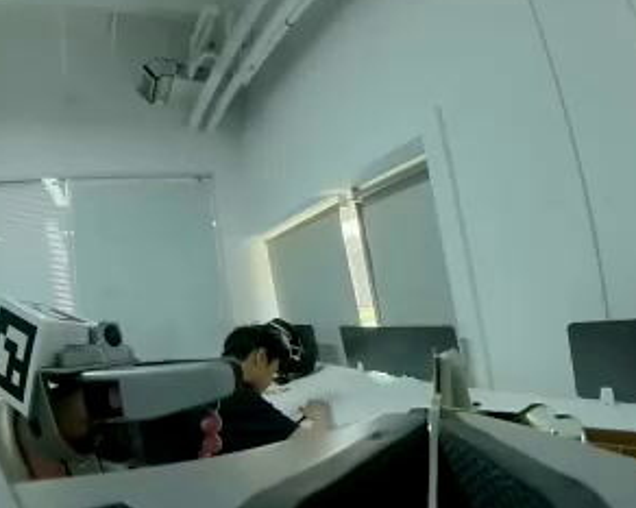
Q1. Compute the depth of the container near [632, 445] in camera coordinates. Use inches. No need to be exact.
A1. Approximately 14 in.

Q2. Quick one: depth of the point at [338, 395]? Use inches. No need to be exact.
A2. Its depth is about 57 in.

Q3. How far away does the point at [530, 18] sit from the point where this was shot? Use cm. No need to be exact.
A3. Approximately 79 cm.

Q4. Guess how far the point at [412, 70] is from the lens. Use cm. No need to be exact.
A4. It's 126 cm away.

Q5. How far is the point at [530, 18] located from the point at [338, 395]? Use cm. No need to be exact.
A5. approx 168 cm

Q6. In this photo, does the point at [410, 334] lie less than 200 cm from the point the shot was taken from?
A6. yes

